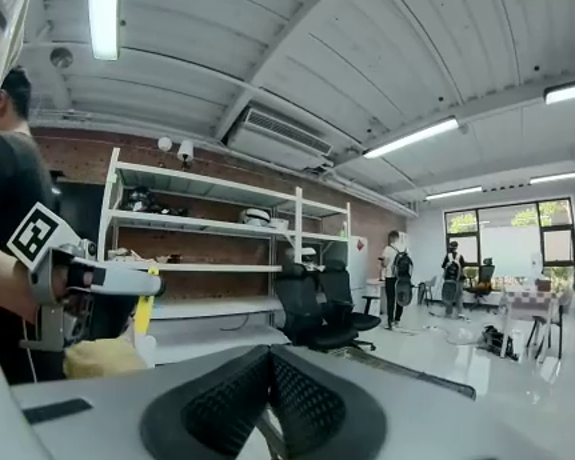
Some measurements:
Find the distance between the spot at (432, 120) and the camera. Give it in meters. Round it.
2.12 m
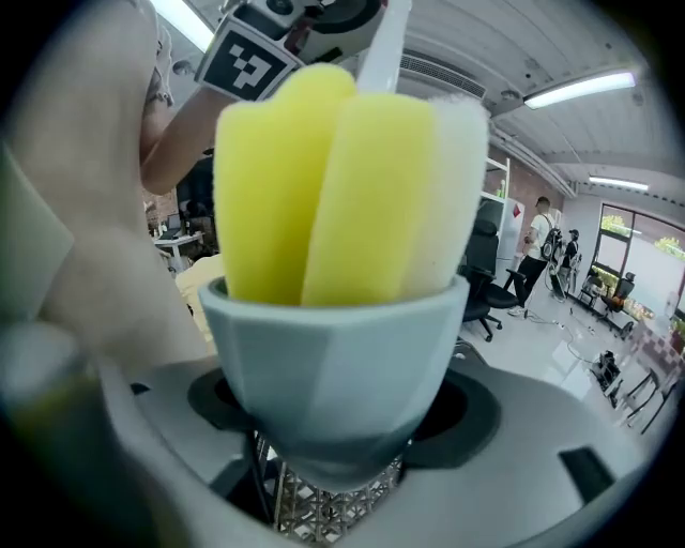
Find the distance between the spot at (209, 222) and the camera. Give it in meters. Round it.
1.98 m
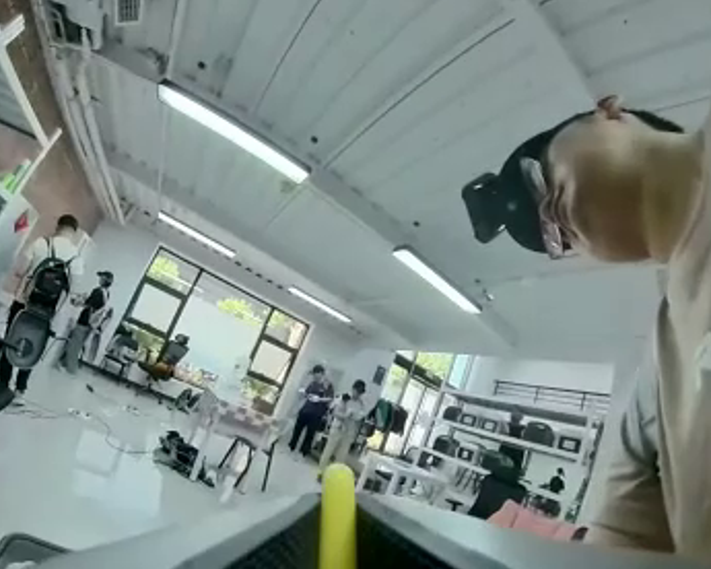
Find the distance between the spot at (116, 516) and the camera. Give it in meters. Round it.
1.21 m
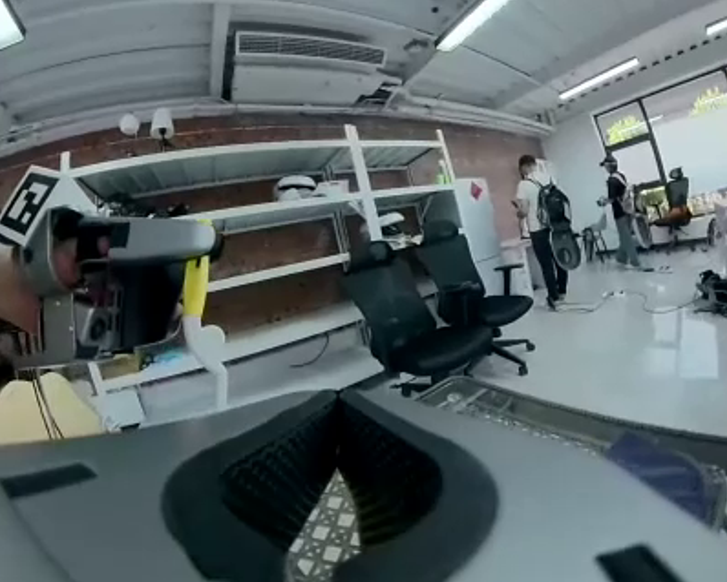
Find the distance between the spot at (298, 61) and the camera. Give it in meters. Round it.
1.74 m
